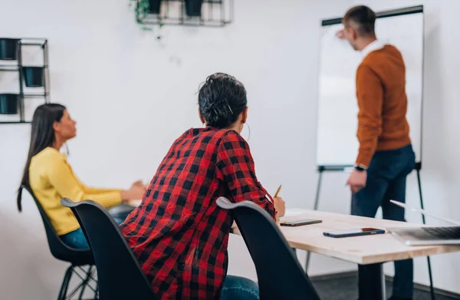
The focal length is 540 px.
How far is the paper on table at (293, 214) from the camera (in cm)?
219.6
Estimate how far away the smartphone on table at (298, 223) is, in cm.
184.9
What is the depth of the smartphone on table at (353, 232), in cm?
156.6
